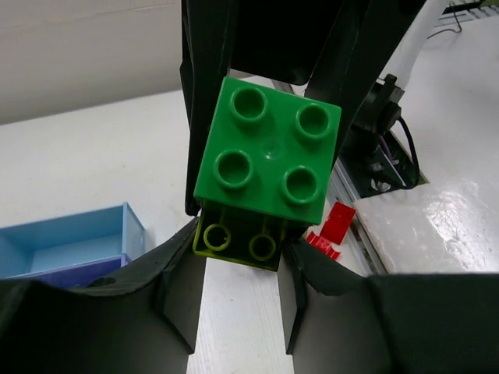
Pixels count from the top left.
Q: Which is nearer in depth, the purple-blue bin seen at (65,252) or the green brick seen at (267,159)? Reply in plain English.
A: The green brick, I think.
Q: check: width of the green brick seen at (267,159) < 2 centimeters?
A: No
